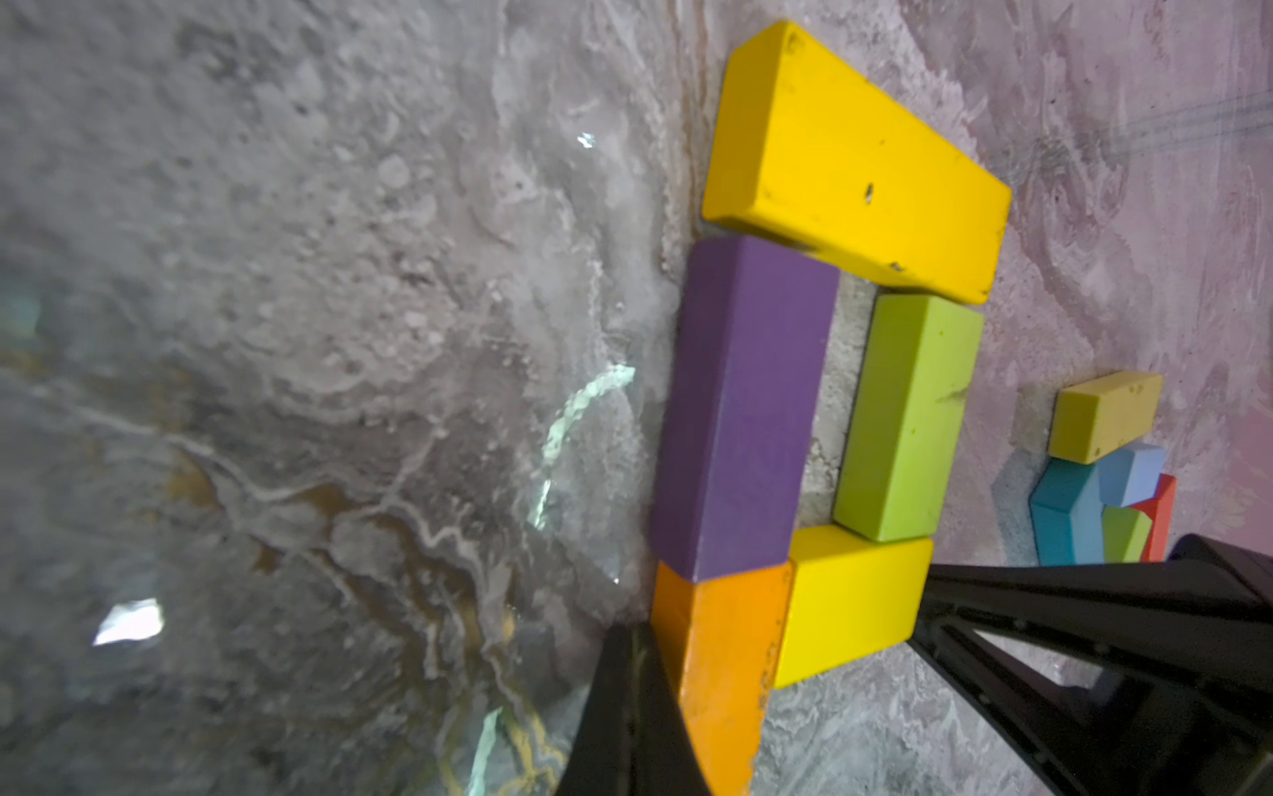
The true width of the lime green block near (x=925, y=333) is 1.2 in.
A grasp on the purple block near (x=758, y=305) requires a jaw opening of about 1.2 in.
The short yellow block near (x=1107, y=407) sits 7.6 in from the camera.
The longest side of the purple block near (x=758, y=305) is approximately 2.4 in.
At its longest, the lime green block near (x=925, y=333) measures roughly 2.3 in.
In this photo, of the lime green block near (x=925, y=333) and the purple block near (x=758, y=305), the more distant one is the lime green block.
